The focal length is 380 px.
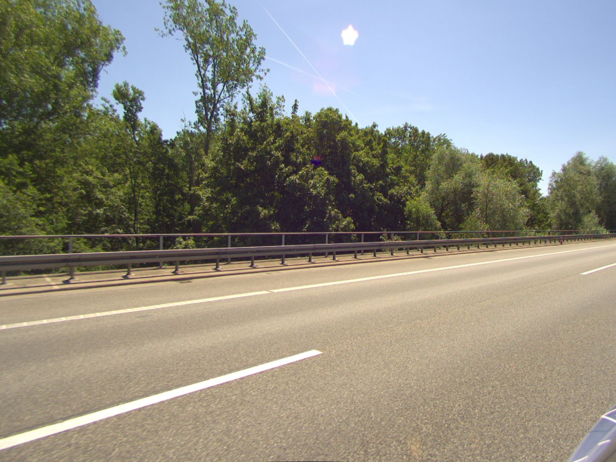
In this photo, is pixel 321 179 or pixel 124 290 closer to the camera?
pixel 124 290

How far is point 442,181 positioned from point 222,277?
34.9 meters

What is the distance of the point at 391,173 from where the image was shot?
94.7 feet

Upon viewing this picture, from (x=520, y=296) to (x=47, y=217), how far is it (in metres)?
29.6

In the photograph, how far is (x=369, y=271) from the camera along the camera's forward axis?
41.0 ft

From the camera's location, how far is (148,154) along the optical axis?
32043 mm

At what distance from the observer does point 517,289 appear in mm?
8895

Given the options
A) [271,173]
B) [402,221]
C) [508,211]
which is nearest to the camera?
[271,173]

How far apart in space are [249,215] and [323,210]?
14.3 feet

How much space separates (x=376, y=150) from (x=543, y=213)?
45.4 m

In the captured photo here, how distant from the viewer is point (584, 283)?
33.0 ft

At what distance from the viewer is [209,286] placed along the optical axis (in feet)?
30.5

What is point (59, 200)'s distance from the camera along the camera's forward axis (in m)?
29.0

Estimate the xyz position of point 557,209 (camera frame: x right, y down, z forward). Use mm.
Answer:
(35516, -2935, 54453)

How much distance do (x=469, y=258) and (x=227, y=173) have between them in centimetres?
1282

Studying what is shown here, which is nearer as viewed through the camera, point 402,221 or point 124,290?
point 124,290

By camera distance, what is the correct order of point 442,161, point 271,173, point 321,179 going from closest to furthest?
point 271,173 → point 321,179 → point 442,161

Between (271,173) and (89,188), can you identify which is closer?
(271,173)

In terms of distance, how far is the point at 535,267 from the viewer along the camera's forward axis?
14.1m

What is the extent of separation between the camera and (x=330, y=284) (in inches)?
381

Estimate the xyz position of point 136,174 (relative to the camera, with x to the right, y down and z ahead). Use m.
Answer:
(-17.13, -5.39, 38.20)

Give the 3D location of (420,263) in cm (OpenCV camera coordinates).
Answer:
(444, 123, 1504)

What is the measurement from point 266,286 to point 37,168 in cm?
2553
